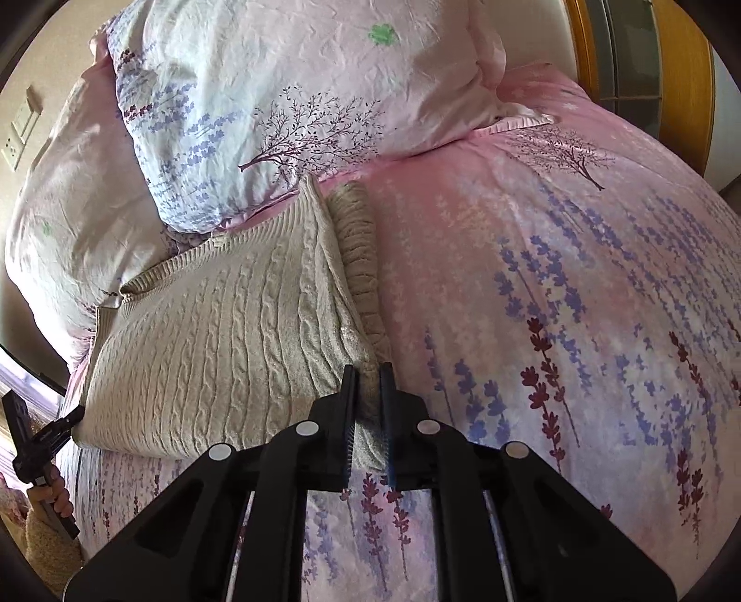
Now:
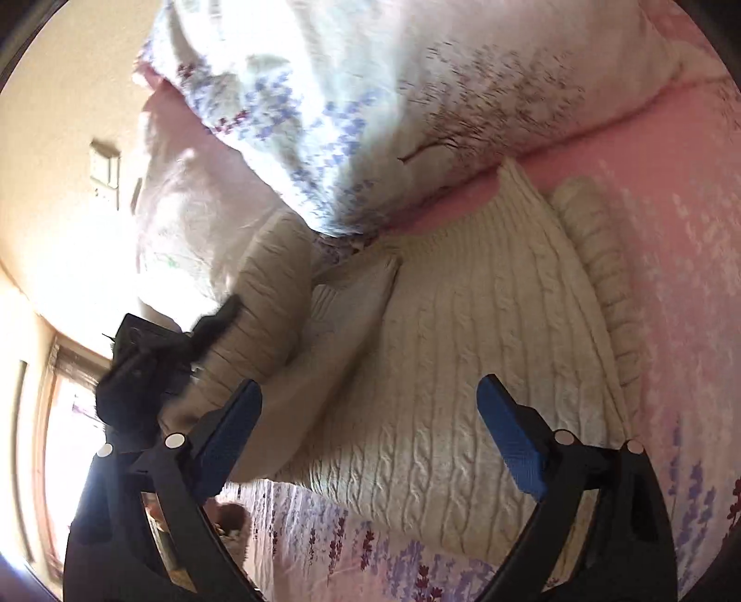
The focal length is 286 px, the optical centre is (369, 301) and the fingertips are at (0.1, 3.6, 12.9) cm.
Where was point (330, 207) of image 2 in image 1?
[181, 199]
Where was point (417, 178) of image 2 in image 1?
[248, 184]
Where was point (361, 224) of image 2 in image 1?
[200, 221]
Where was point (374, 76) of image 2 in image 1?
[241, 102]
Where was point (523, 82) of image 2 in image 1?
[337, 120]
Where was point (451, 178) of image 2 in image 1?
[274, 188]
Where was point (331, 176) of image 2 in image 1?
[189, 173]
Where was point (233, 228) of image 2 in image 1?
[104, 206]
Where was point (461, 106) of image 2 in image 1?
[291, 132]
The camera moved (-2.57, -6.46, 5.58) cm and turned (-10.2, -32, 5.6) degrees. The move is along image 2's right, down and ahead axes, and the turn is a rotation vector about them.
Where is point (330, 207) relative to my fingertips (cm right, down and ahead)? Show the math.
Same point in image 1: (181, 199)
Lens distortion: too large to triangulate
Estimated depth ≈ 25.1 cm
Right of the camera ≈ -3.6 cm
Down from the camera ≈ -8.6 cm
Offset = (right, down, depth) - fingertips = (-3.6, -8.6, 25.1) - (0.1, 3.6, 12.9) = (-3.7, -12.2, 12.2) cm
Would the fingertips close on that exact spot? no
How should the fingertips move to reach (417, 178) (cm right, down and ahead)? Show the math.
Same point in image 1: (248, 184)
Lens distortion: too large to triangulate
Estimated depth ≈ 20.3 cm
Right of the camera ≈ 3.6 cm
Down from the camera ≈ -9.5 cm
Offset = (right, down, depth) - fingertips = (3.6, -9.5, 20.3) - (0.1, 3.6, 12.9) = (3.5, -13.1, 7.4) cm
Would the fingertips close on that exact spot? no
